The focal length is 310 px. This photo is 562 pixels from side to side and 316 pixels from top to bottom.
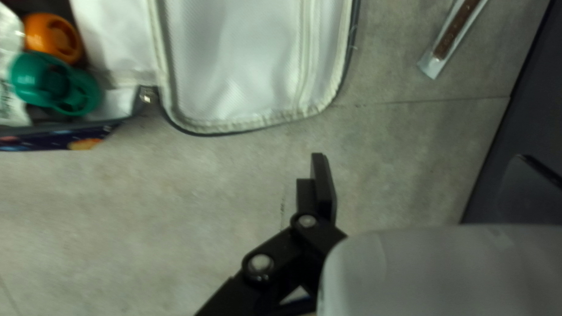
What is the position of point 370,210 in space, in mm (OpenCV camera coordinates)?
(126, 74, 438)

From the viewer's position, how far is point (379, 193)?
1.404 ft

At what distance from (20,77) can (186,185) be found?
0.184m

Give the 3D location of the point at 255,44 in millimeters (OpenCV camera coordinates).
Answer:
(-21, -93, 260)

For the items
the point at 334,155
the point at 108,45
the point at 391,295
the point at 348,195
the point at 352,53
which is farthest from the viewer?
the point at 348,195

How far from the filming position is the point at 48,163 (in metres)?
0.285

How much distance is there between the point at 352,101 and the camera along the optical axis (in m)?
0.346

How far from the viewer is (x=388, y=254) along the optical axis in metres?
0.076

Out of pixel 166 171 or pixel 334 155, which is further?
pixel 334 155

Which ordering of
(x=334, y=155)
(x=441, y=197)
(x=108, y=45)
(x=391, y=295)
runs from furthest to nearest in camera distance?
(x=441, y=197) > (x=334, y=155) > (x=108, y=45) > (x=391, y=295)

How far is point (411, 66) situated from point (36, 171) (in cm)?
38.8

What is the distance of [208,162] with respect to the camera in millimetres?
331

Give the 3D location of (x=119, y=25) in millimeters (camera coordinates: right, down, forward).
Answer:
(-106, -87, 207)

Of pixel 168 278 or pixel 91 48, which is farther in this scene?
pixel 168 278

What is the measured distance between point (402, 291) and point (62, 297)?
1.389ft

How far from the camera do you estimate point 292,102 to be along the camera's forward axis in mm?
302

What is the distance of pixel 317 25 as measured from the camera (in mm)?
277

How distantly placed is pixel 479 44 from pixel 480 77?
0.044 metres

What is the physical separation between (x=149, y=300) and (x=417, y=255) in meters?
0.412

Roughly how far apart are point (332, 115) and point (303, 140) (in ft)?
0.138

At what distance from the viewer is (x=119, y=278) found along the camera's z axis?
37.0 cm

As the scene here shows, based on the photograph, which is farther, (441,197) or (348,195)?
(441,197)

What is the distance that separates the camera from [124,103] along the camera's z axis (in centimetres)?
23.2
